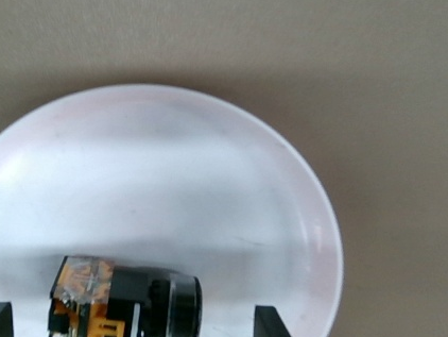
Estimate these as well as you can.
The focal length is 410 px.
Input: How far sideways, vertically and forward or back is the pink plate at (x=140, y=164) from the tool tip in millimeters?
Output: Right: 0 millimeters, up: 57 millimeters and forward: 34 millimeters
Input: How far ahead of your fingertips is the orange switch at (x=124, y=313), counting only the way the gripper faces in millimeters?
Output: About 10 millimeters
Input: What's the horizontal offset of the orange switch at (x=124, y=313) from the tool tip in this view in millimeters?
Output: Left: 6 millimeters
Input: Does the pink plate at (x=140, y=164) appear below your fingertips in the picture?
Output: No
